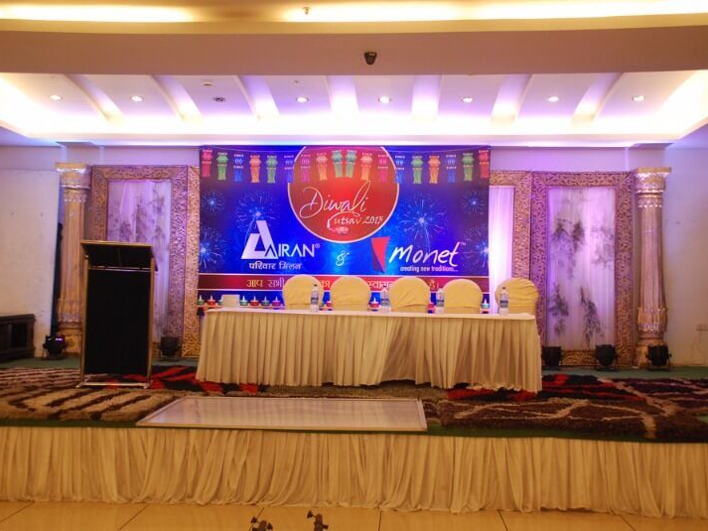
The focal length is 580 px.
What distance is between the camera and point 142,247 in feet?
15.4

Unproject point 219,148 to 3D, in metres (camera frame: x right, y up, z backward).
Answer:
(-1.91, 1.67, -8.20)

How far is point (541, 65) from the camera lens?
5250mm

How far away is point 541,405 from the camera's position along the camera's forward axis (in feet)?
13.5

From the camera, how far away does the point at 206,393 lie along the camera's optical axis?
4.57m

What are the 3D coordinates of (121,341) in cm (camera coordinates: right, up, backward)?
(-191, -63, -474)

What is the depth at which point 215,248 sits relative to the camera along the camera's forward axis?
8148 millimetres

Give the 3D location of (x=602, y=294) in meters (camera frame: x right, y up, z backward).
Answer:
(3.43, -0.40, -8.01)

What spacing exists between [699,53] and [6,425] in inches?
232

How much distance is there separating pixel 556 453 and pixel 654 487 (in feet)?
1.93

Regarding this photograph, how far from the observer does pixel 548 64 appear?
521 centimetres

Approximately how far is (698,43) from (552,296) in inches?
159

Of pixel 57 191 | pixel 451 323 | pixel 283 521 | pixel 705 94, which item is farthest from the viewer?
pixel 57 191

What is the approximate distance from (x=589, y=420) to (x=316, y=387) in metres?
2.41

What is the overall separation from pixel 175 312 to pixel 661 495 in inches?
257

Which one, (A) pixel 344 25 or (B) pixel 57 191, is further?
(B) pixel 57 191

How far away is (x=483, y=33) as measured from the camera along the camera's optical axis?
4594 millimetres

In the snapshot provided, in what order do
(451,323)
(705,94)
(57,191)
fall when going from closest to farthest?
(451,323) → (705,94) → (57,191)

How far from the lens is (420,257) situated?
26.4ft

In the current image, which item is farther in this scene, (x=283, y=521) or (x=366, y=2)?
(x=366, y=2)

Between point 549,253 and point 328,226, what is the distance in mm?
3120

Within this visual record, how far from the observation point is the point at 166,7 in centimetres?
463

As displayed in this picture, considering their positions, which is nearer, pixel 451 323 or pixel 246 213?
pixel 451 323
